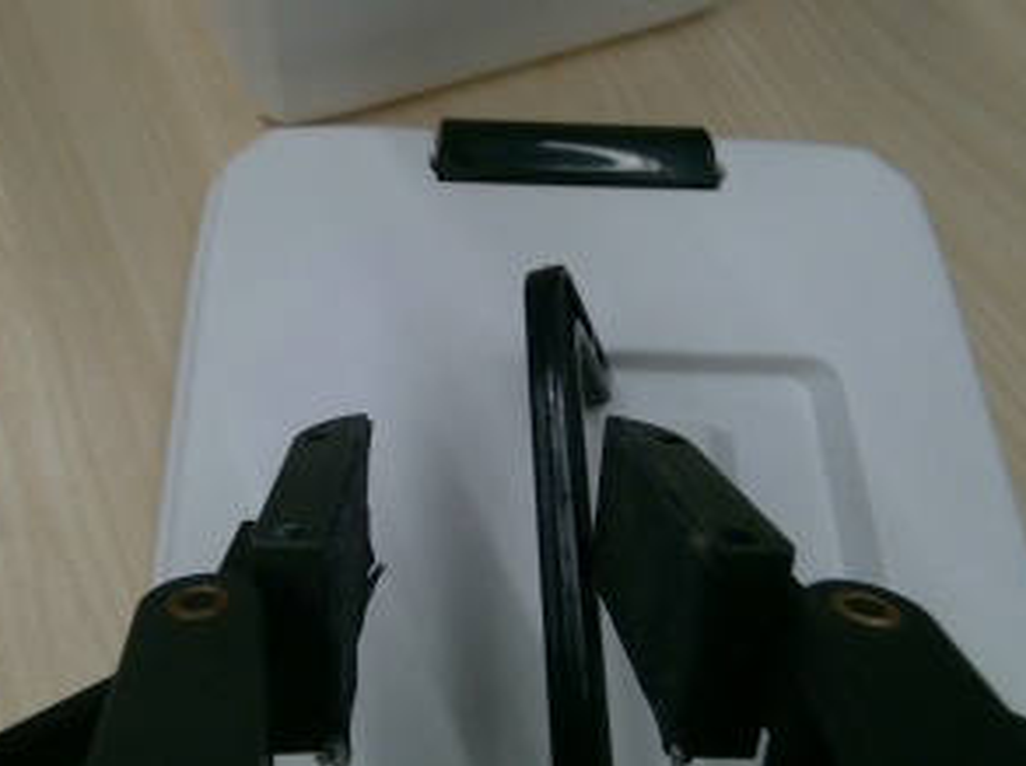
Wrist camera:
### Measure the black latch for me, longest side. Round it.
3 inches.

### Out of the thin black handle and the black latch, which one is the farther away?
The black latch.

